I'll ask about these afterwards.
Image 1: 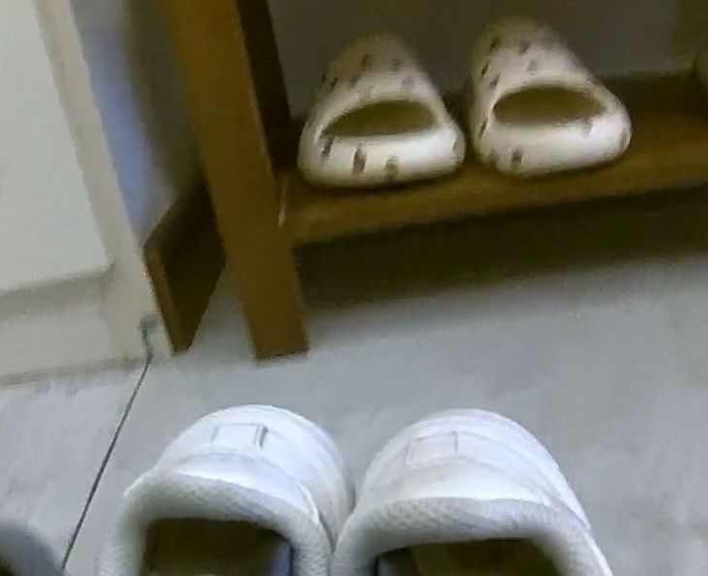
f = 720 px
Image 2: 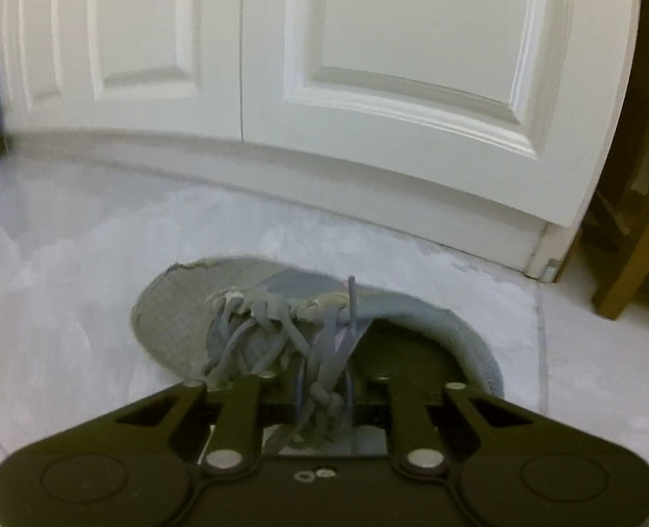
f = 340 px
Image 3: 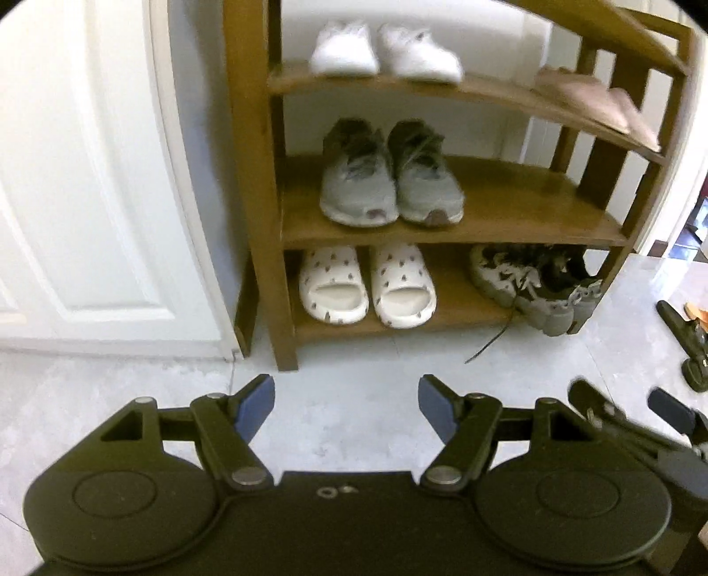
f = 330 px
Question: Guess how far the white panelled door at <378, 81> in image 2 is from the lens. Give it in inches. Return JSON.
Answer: {"result_in": 11.4}

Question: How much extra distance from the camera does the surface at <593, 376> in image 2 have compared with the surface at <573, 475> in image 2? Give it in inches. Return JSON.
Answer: {"result_in": 8.7}

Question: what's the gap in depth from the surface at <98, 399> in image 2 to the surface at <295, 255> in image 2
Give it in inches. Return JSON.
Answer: {"result_in": 6.1}

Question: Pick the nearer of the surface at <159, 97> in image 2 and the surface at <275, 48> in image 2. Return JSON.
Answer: {"result": "surface at <275, 48> in image 2"}

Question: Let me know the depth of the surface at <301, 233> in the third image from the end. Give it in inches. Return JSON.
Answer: {"result_in": 18.1}

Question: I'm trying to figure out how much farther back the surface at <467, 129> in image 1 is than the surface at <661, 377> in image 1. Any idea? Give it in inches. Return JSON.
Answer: {"result_in": 4.1}

